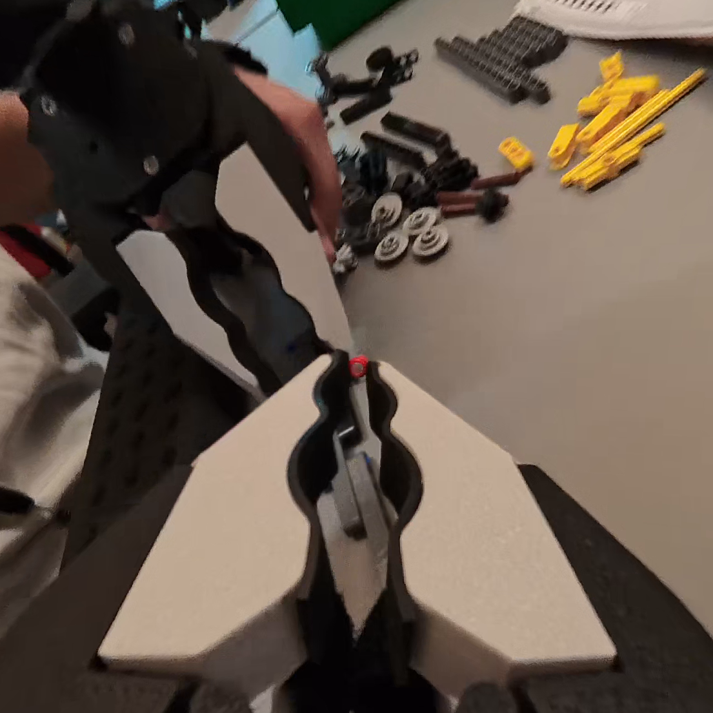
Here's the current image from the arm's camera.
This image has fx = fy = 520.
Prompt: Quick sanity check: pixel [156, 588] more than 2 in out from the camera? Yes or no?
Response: yes

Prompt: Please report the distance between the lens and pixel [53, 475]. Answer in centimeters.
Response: 28.5 cm.

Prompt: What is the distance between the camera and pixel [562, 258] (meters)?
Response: The depth is 0.221 m.

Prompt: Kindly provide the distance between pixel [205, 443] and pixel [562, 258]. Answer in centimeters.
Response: Around 17.7 cm.

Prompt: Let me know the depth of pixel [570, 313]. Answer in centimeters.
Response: 20.1 cm or so.

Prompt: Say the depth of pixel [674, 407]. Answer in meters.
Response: 0.160 m.

